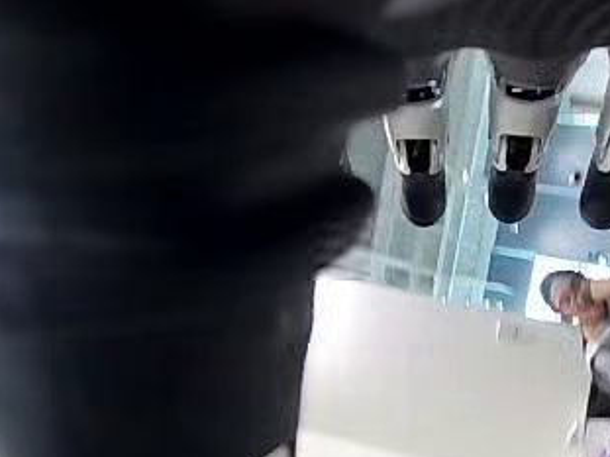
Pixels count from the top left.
the spot at <287, 395> distance from lens: 6.4 centimeters
the spot at <308, 318> distance from lens: 6.4 centimeters
distance camera to the spot at <277, 161>: 5.5 centimeters
